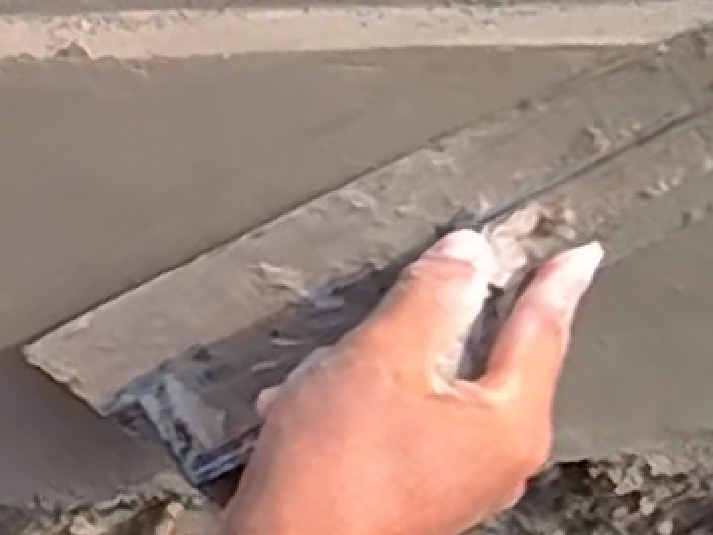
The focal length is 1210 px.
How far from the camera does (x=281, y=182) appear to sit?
37.3 centimetres

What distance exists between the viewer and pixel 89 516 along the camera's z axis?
1.744 feet

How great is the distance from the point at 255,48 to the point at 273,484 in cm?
12.0

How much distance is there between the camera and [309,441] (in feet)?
1.080

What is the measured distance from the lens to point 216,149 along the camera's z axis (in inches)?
14.11

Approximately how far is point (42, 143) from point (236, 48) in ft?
0.210

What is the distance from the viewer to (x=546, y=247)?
0.396 metres

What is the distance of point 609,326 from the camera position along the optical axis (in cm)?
45.2

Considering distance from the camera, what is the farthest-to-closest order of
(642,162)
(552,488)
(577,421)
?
(552,488), (577,421), (642,162)

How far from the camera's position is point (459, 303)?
35.3 centimetres

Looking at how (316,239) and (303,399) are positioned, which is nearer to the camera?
(303,399)

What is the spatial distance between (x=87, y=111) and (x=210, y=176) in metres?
0.043

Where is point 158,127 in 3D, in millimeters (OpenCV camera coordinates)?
(-57, -40, 349)

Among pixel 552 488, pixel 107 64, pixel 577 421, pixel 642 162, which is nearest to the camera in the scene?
pixel 107 64

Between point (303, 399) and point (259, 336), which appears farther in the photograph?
point (259, 336)

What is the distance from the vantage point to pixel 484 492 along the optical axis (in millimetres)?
342

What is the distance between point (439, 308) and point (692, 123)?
0.313 ft

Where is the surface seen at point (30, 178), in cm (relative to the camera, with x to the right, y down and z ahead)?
(-9.8, -2.7, 36.0)

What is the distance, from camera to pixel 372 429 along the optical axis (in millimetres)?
330

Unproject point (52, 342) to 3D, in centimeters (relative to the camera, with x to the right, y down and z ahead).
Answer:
(-10.2, 2.5, 40.3)

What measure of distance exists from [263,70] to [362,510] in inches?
4.91

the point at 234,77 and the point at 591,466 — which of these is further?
the point at 591,466

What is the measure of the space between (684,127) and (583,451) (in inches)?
7.69
